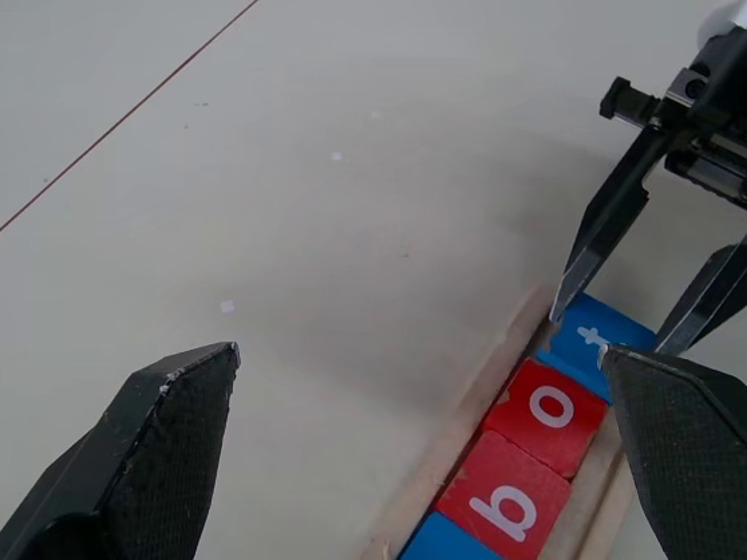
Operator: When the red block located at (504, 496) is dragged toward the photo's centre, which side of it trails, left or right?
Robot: Right
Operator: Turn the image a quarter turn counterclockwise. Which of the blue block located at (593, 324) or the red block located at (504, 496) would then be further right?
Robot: The red block
